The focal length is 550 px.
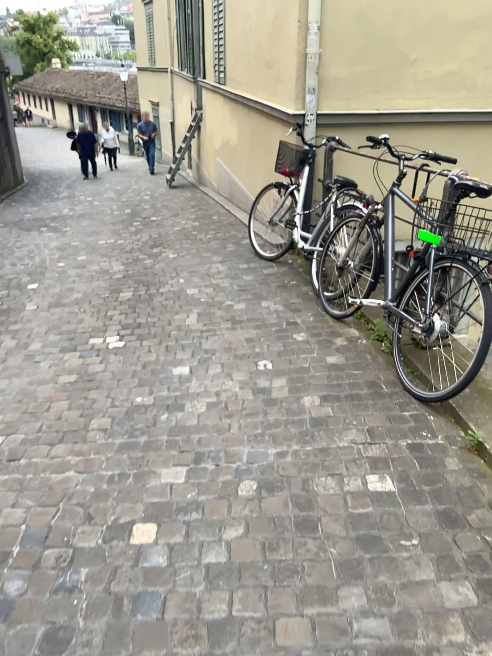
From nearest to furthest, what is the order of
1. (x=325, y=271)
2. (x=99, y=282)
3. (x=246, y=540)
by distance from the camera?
(x=246, y=540) < (x=325, y=271) < (x=99, y=282)

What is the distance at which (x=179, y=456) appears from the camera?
2.34 meters

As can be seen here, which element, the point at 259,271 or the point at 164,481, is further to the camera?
the point at 259,271

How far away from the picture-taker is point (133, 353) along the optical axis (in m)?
3.31

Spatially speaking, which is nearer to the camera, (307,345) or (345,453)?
(345,453)

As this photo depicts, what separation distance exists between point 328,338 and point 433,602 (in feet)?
6.30

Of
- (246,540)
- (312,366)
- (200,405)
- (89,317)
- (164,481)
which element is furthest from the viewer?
(89,317)

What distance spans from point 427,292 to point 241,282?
1955mm

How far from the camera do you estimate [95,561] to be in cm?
182

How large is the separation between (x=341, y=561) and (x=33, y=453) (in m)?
1.41

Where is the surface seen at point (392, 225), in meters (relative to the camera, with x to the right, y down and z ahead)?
(0.83, -0.54, 3.10)

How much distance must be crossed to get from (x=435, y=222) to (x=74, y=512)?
224 cm

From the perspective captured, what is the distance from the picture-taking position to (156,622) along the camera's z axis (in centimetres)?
160

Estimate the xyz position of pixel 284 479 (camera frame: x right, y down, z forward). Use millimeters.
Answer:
(155, 623, 2162)

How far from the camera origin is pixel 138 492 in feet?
7.02

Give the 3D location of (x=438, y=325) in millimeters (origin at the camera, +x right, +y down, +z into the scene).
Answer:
(959, 23, 2727)

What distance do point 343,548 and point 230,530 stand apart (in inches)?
15.4

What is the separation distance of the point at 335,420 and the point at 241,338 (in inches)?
41.9

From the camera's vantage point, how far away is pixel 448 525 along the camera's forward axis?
1.90 meters

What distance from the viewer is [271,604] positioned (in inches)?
64.4

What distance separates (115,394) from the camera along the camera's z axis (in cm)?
285

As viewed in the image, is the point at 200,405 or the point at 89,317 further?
the point at 89,317

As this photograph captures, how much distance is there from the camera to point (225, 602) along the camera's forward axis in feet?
5.41
